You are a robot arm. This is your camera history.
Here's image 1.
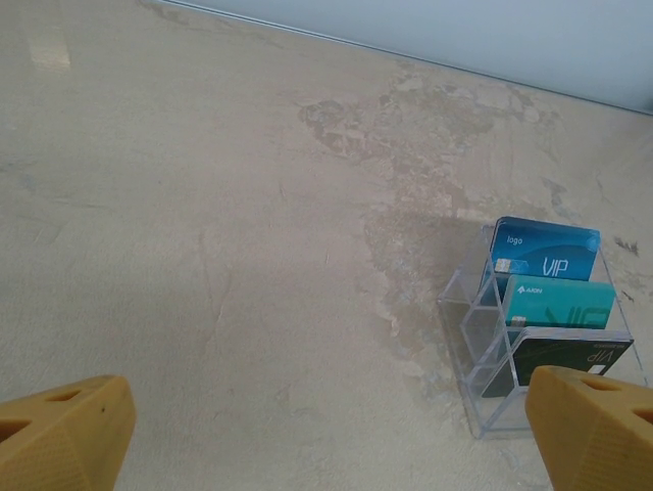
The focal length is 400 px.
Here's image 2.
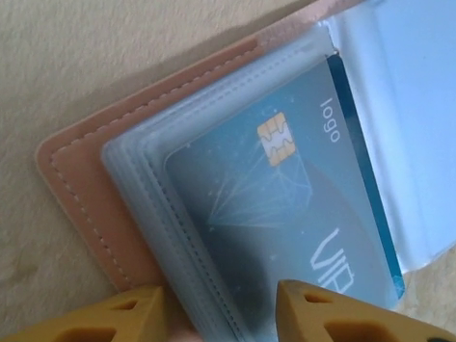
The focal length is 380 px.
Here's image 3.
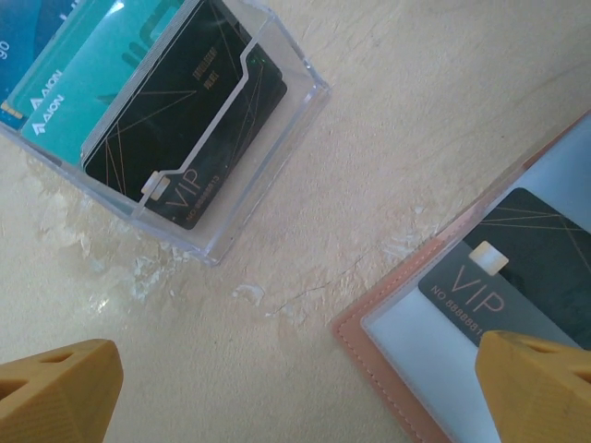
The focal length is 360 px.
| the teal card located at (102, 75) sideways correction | 8.2 centimeters left |
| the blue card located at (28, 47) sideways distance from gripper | 11.6 centimeters left |
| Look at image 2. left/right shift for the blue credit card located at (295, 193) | 2.0 centimeters right |
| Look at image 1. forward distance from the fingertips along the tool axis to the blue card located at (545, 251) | 16.8 centimeters |
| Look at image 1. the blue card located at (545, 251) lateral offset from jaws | 14.8 centimeters right |
